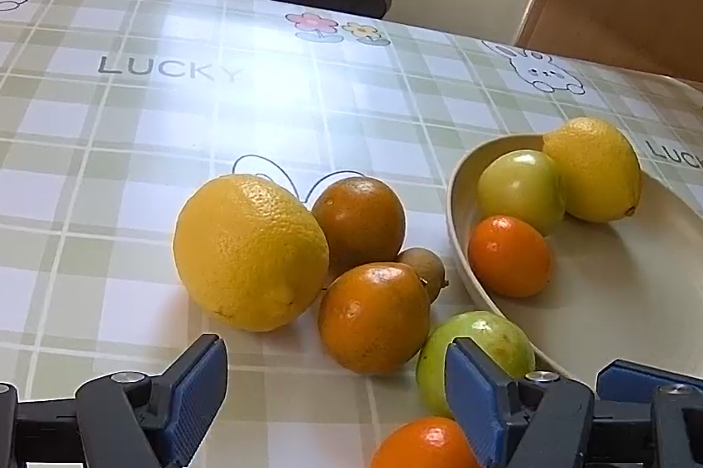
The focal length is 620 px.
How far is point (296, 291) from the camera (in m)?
0.217
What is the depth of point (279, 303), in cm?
21.4
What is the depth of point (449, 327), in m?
0.219
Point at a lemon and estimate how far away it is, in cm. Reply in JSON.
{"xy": [246, 246], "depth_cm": 21.4}
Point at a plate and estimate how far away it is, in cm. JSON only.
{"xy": [651, 288], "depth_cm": 31.3}
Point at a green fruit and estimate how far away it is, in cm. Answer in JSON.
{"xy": [522, 183], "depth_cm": 29.2}
